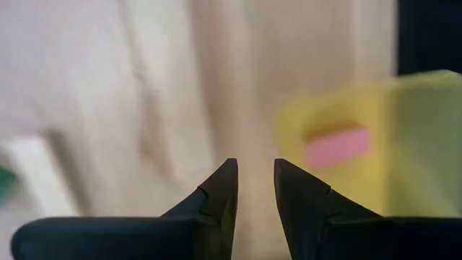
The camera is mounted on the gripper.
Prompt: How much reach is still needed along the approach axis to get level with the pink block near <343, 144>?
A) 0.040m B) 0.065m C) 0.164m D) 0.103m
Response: D) 0.103m

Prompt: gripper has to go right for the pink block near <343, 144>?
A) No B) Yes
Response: B) Yes

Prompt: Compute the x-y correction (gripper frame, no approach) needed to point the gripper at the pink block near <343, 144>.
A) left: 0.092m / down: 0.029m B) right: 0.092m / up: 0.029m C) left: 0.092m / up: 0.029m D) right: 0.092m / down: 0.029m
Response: D) right: 0.092m / down: 0.029m

